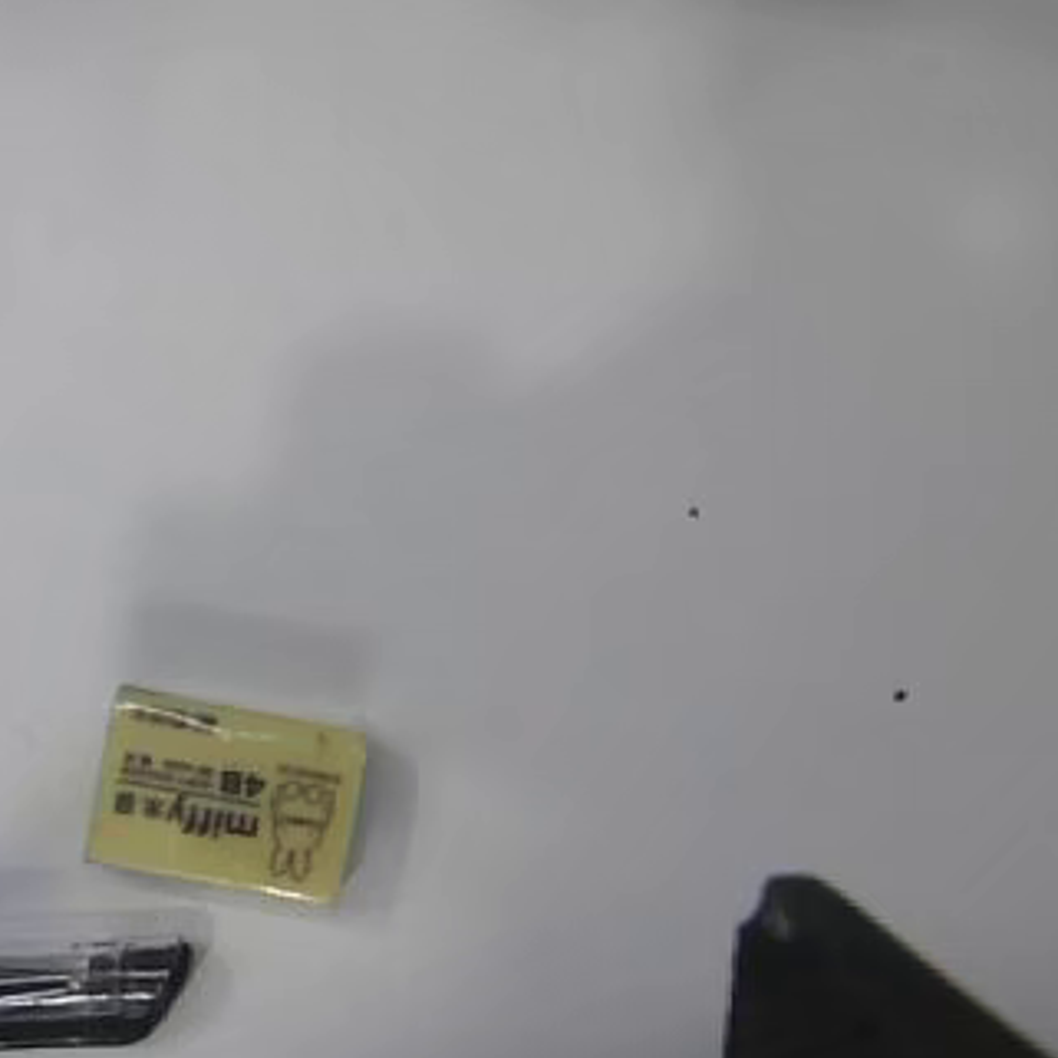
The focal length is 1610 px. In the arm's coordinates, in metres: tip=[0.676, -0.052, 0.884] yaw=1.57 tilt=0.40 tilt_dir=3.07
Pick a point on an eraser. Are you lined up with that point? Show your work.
Eraser: at (225, 799)
Going straight down, the gripper lands at: (275, 778)
Offset right in the picture ≈ -0.006 m
Offset up in the picture ≈ -0.002 m
Picture right, in the arm's axes = (cos(yaw), sin(yaw)) = (cos(1.57), sin(1.57)) = (0.001, 1.000)
Picture up, in the arm's axes = (-sin(yaw), cos(yaw)) = (-1.000, 0.001)
Move = offset right × picture right + offset up × picture up = -0.006 × (0.001, 1.000) + (-0.002) × (-1.000, 0.001) = (0.002, -0.006) m
Goal = tip + move = (0.676, -0.052) + (0.002, -0.006) = (0.678, -0.058) m
Length of the move = √(0.002² + (-0.006)²) = 0.006 m
Lined up (within 0.02 m)? 0.006 < 0.02, so yes
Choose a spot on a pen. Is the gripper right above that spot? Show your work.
Pen: at (28, 1000)
Going straight down, the gripper lands at: (275, 778)
Offset right in the picture ≈ -0.030 m
Offset up in the picture ≈ -0.027 m
Picture right, in the arm's axes = (cos(yaw), sin(yaw)) = (cos(1.57), sin(1.57)) = (0.001, 1.000)
Picture up, in the arm's axes = (-sin(yaw), cos(yaw)) = (-1.000, 0.001)
Move = offset right × picture right + offset up × picture up = -0.030 × (0.001, 1.000) + (-0.027) × (-1.000, 0.001) = (0.027, -0.030) m
Goal = tip + move = (0.676, -0.052) + (0.027, -0.030) = (0.703, -0.082) m
Length of the move = √(0.027² + (-0.030)²) = 0.040 m
Lined up (within 0.02 m)? 0.040 ≥ 0.02, so no
